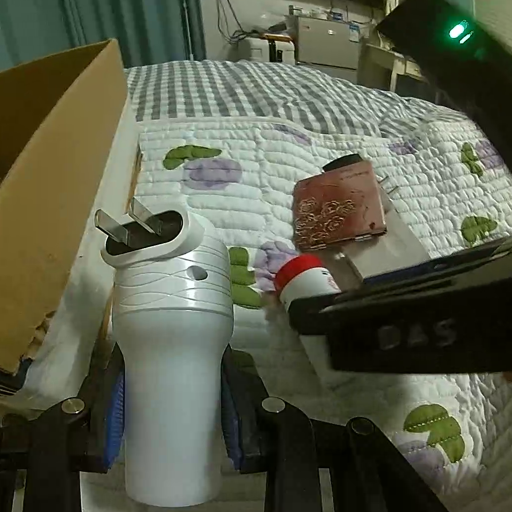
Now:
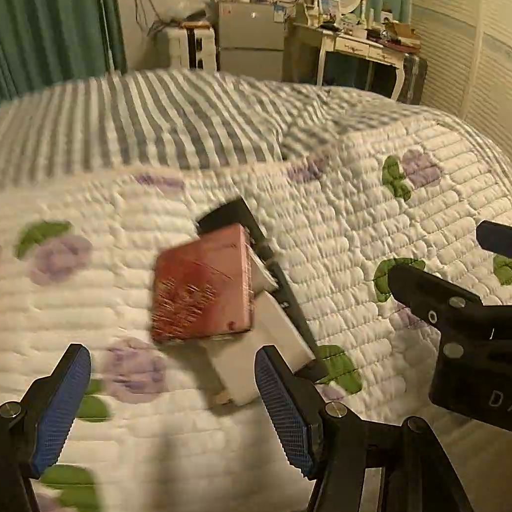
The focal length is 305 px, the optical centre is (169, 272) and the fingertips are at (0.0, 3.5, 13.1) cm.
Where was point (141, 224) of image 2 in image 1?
[282, 159]
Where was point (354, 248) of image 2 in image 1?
[444, 205]
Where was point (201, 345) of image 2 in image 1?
[342, 248]
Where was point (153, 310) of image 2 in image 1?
[295, 223]
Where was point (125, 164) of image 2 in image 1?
[262, 116]
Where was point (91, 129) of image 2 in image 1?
[220, 92]
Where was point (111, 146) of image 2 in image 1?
[244, 104]
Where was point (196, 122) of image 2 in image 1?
[311, 99]
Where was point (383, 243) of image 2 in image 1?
[465, 205]
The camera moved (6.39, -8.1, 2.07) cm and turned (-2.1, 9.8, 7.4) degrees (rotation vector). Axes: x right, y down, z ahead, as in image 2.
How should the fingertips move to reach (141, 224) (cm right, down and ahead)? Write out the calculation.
Same point in image 1: (282, 159)
Lens distortion: too large to triangulate
Estimated depth ~ 22.9 cm
Right of the camera = (x - centre x) * depth / focal length = (141 - 169) * 22.9 / 305 = -2.1 cm
Down from the camera = (y - centre y) * depth / focal length = (224 - 272) * 22.9 / 305 = -3.6 cm
From the fingertips = (right, down, depth) - fingertips = (-2.1, -3.6, 22.9) - (0.0, 3.5, 13.1) = (-2.1, -7.1, 9.8) cm
Would closing now pinch that exact spot? no
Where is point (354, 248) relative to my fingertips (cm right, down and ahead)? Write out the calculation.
Same point in image 1: (444, 205)
Lens distortion: too large to triangulate
Estimated depth ~ 20.7 cm
Right of the camera ~ 14.5 cm
Down from the camera ~ -1.9 cm
From the fingertips = (right, down, depth) - fingertips = (14.5, -1.9, 20.7) - (0.0, 3.5, 13.1) = (14.5, -5.4, 7.6) cm
Would closing now pinch that exact spot? no
